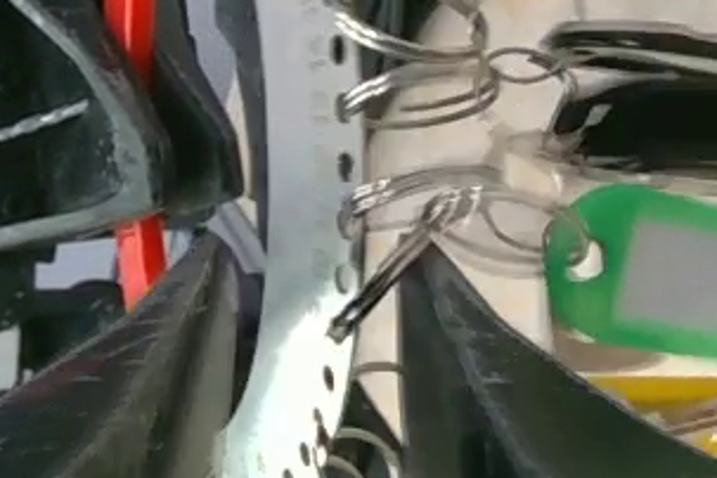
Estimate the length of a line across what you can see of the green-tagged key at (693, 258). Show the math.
Physical size ≈ 2.2 cm
Endpoints: (679, 353), (703, 201)
Apparent size = √((703 - 679)² + (353 - 201)²) = 154 px
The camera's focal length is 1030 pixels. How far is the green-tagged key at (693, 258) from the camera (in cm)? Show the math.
Depth = focal length × physical size / apparent size = 1030 × 2.2 / 154 = 14.7 cm
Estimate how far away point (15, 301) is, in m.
0.362
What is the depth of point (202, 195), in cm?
17.9
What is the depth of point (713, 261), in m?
0.148
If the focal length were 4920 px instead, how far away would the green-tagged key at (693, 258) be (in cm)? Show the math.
Depth = focal length × physical size / apparent size = 4920 × 2.2 / 154 = 70.3 cm
